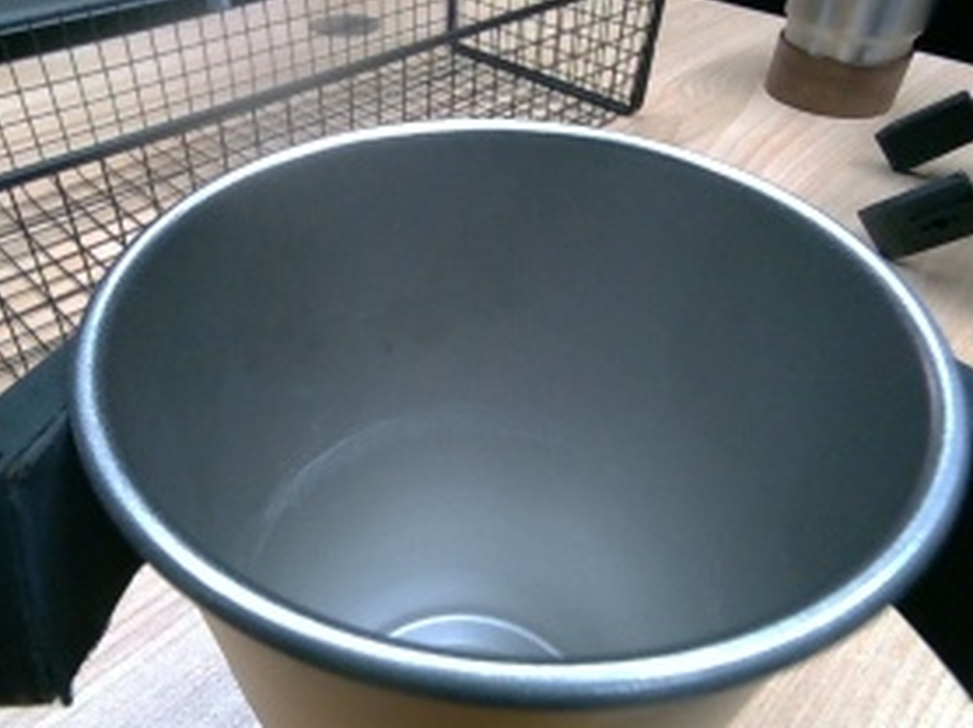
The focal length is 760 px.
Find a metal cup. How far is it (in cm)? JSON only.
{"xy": [509, 428], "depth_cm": 12.7}
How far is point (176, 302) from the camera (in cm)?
8.6
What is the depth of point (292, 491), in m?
0.113
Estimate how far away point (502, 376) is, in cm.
12.3
